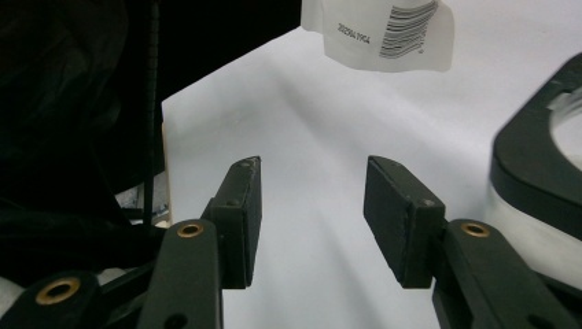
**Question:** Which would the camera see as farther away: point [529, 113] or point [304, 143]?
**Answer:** That's point [304, 143].

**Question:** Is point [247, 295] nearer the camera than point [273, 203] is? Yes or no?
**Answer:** Yes.

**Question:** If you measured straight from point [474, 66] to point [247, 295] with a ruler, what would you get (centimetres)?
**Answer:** I'd say 24.5 centimeters.

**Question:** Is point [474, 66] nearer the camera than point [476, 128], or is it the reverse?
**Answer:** Point [476, 128] is closer to the camera.

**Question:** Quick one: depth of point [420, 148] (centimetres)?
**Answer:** It's roughly 20.6 centimeters from the lens.

